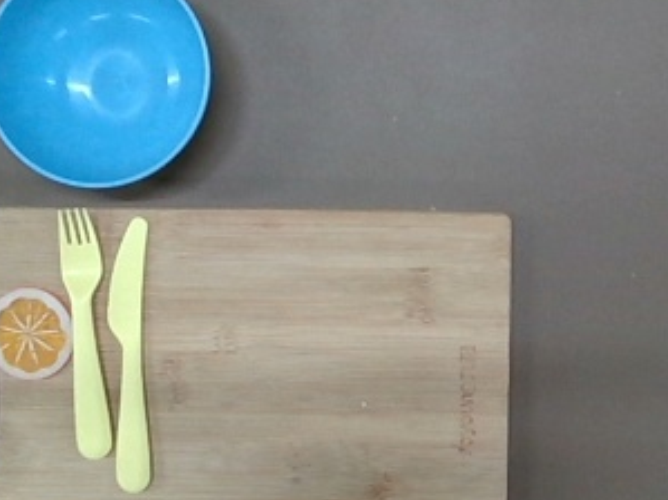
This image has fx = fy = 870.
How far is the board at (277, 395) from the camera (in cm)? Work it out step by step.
Actual size: about 32.3 cm
Endpoints: (0, 390), (507, 400)
Apparent size = sqrt((507 - 0)^2 + (400 - 390)^2) = 507 px
Depth = focal length * actual size / apparent size = 870 * 32.3 / 507 = 55.4 cm
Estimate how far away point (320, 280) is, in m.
0.547
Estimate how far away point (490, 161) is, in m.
0.557
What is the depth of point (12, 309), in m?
0.544
